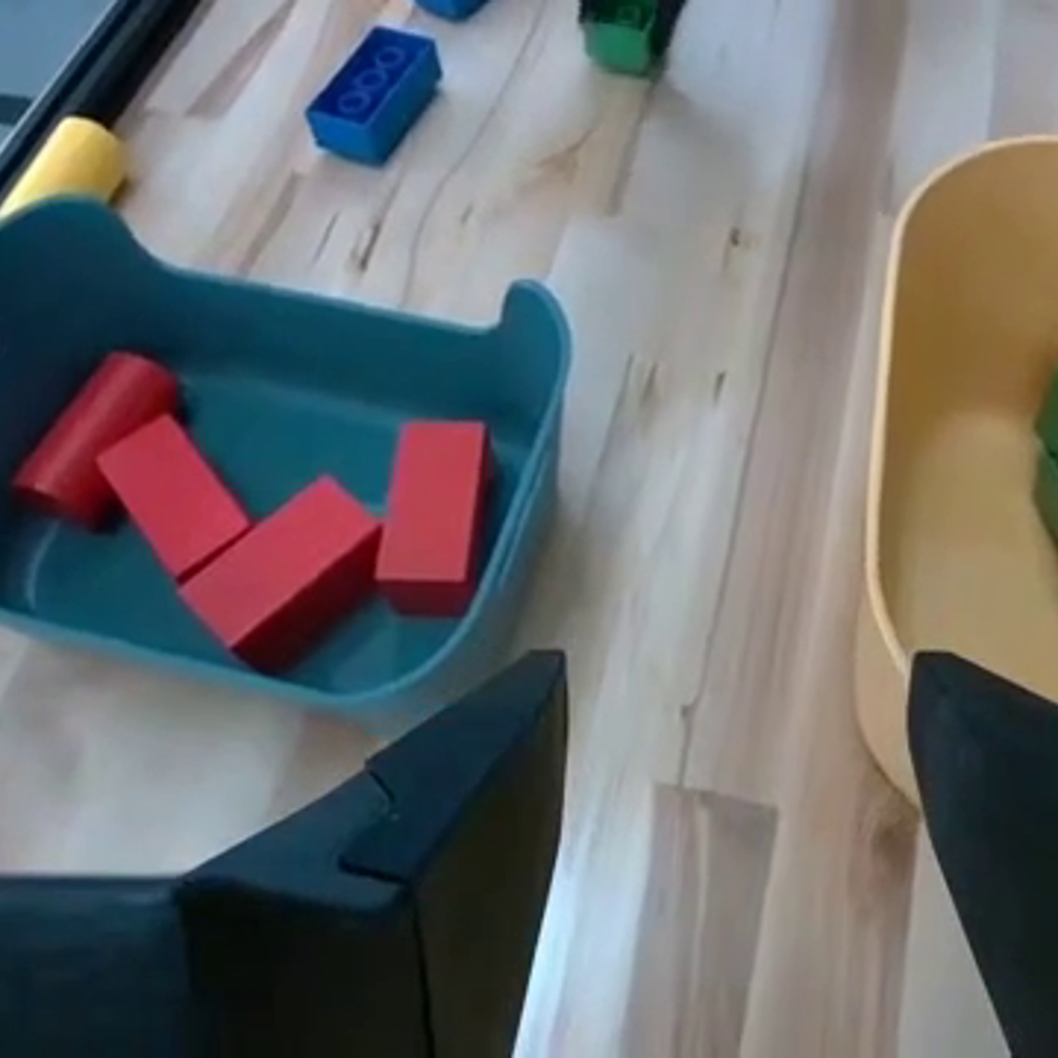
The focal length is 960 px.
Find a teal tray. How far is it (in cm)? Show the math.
Pixel: (310, 368)
Edge pixels: (129, 656), (228, 281)
Span in pixels = √((228 − 129)² + (656 − 281)²) = 388 px
True span ≈ 13.5 cm
Depth = focal length × true span / span in pixels = 960 × 13.5 / 388 = 33.4 cm
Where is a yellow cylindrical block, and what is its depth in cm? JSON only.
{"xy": [80, 163], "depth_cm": 40.0}
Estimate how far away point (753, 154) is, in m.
0.432
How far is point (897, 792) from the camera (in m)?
0.301
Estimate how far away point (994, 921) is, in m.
0.086
